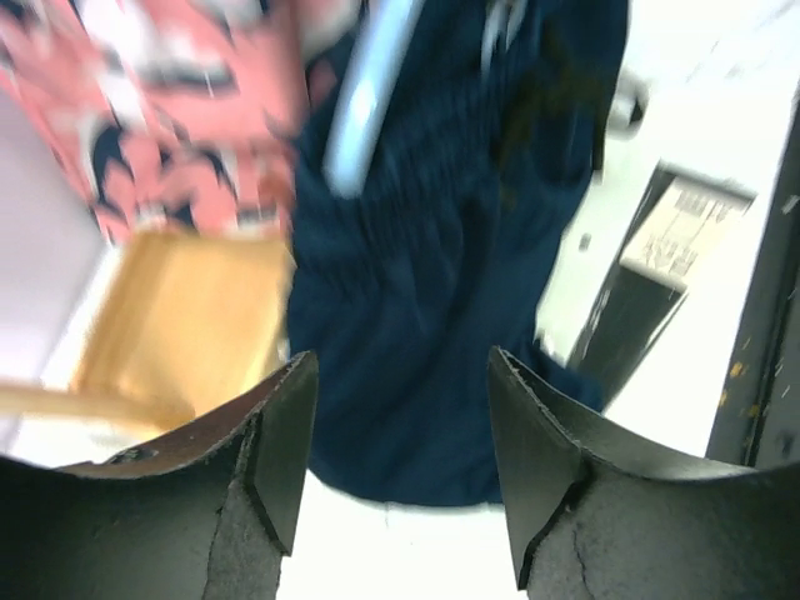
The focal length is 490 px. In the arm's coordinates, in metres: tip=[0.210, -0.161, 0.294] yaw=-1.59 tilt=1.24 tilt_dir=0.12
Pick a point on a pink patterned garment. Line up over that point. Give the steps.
Pink patterned garment: at (168, 105)
Going straight down, the gripper lands at: (535, 429)
Error right in the image ~ -0.218 m
Error up in the image ~ 0.224 m
Image right, in the arm's axes = (cos(yaw), sin(yaw)) = (cos(-1.59), sin(-1.59)) = (-0.019, -1.000)
Image up, in the arm's axes = (-sin(yaw), cos(yaw)) = (1.000, -0.019)
Move = error right * image right + error up * image up = -0.218 * (-0.019, -1.000) + 0.224 * (1.000, -0.019) = (0.228, 0.214) m
Target = tip + move = (0.210, -0.161) + (0.228, 0.214) = (0.438, 0.053) m
Length of the move = sqrt(0.228**2 + 0.214**2) = 0.313 m
Lined up before moving (within 0.02 m)? 0.313 >= 0.02, so no
